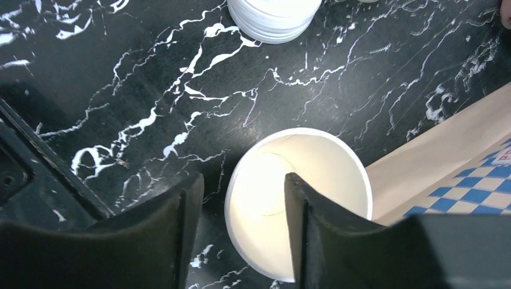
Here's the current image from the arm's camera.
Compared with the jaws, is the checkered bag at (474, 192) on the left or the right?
Right.
